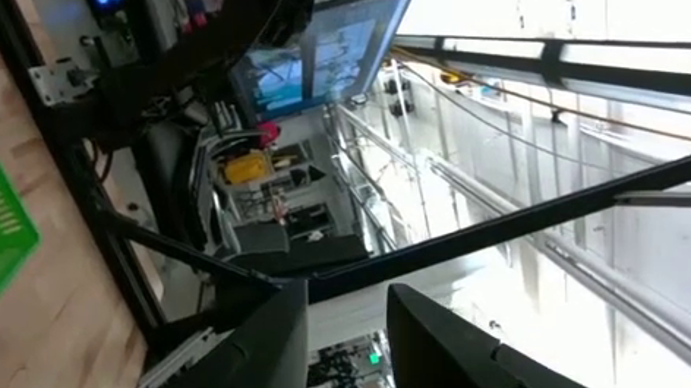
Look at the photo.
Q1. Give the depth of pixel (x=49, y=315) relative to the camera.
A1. Somewhere near 53.8 cm.

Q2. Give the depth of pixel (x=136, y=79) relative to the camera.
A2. Somewhere near 58.2 cm.

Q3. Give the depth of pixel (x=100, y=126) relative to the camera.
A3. Somewhere near 64.0 cm.

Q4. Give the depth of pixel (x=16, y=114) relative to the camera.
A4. Somewhere near 60.2 cm.

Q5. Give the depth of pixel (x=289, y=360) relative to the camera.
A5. Somewhere near 7.3 cm.

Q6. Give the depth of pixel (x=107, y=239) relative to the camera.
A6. Somewhere near 75.7 cm.

